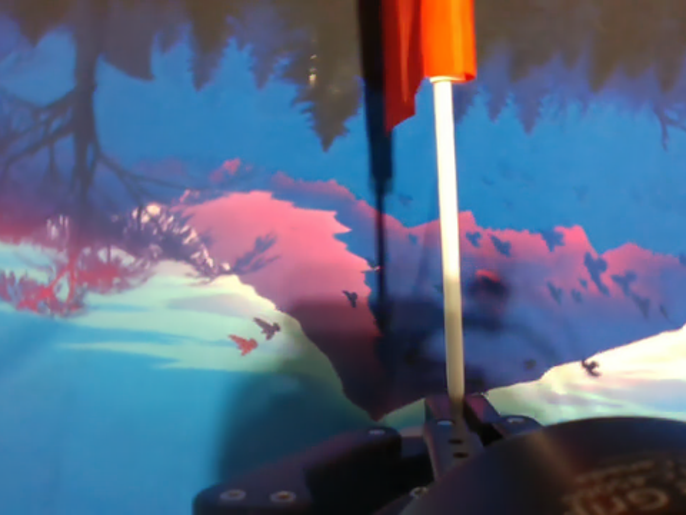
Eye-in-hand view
<question>Estimate how far from the lens the surface at [126, 364] is. Answer in inches. Reply in plain English.</question>
<answer>About 17.3 inches from the camera.</answer>
<question>Where along the depth axis is the surface at [596, 216], counting from the camera, in inches? Reply in plain English.</question>
<answer>The depth is 17.3 inches.</answer>
<question>does the surface at [363, 189] sit further than 38 inches away from the lens
Reply YES or NO.</question>
<answer>NO</answer>
